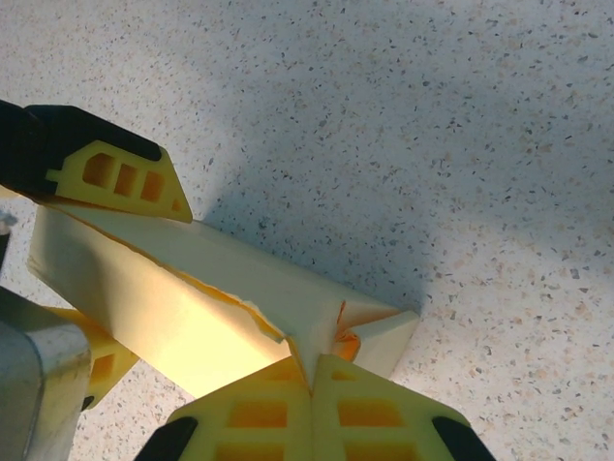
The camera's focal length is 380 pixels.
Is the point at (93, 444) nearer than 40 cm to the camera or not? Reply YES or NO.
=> YES
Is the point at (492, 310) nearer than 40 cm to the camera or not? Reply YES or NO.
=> YES
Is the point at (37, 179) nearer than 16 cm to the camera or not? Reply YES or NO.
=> YES
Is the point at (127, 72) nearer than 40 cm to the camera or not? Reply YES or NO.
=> YES
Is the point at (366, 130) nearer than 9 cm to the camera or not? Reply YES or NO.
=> NO
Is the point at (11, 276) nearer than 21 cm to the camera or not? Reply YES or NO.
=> NO
